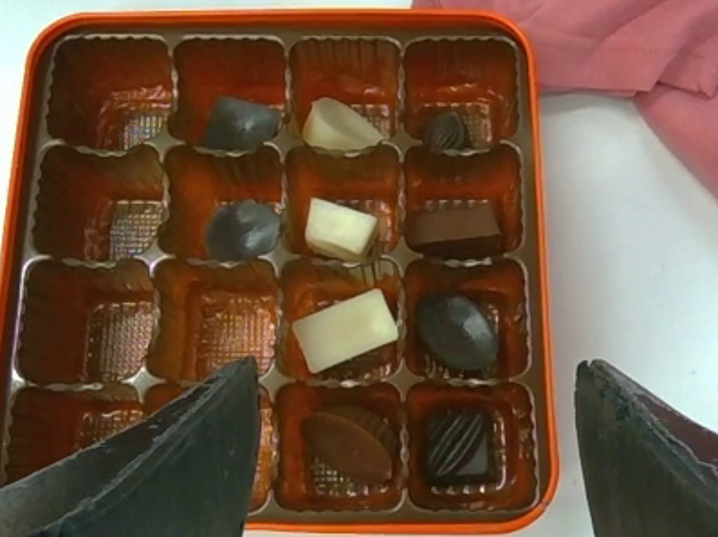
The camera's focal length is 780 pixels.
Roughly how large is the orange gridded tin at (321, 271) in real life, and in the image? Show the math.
True span: about 18.2 cm
Opposite edges: (0, 271), (543, 271)
Span in pixels = 543 - 0 = 543 px
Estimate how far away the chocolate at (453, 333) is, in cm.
28.0
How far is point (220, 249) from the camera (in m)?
0.29
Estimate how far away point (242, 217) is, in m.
0.30
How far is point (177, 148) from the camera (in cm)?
28.2
